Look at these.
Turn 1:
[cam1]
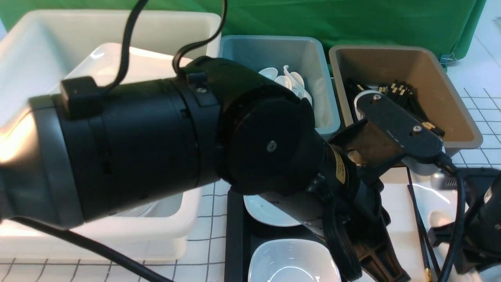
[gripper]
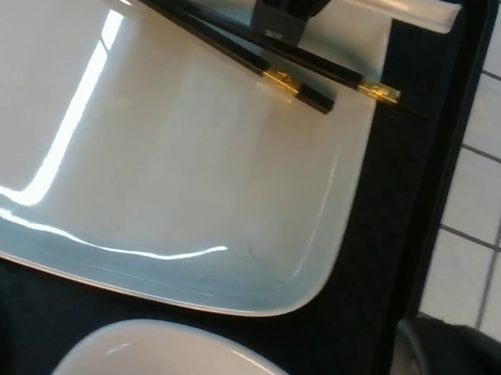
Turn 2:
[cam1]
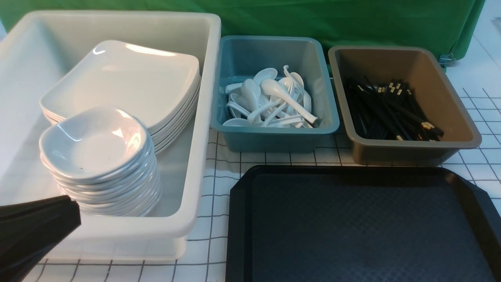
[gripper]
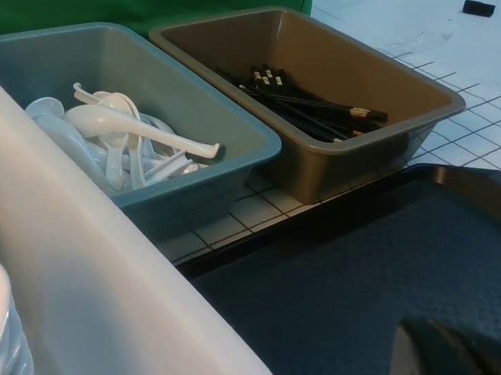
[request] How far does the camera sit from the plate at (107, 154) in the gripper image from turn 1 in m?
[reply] Looks like 0.301 m.
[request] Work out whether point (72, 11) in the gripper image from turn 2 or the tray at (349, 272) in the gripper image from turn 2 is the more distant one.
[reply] Looks like point (72, 11) in the gripper image from turn 2.
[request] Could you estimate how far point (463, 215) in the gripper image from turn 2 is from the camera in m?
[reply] Estimated at 0.652 m.
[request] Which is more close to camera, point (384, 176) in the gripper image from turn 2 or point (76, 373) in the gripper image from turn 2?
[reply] That would be point (76, 373) in the gripper image from turn 2.
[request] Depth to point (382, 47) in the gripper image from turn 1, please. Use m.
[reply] The camera is 0.338 m from point (382, 47) in the gripper image from turn 1.
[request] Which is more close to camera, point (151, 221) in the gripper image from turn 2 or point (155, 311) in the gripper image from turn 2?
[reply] Point (155, 311) in the gripper image from turn 2 sits closer.
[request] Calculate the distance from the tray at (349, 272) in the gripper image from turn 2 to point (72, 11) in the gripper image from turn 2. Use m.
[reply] Estimated: 0.411 m.
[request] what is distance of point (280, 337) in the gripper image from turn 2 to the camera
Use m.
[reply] I'd say 0.480 m.
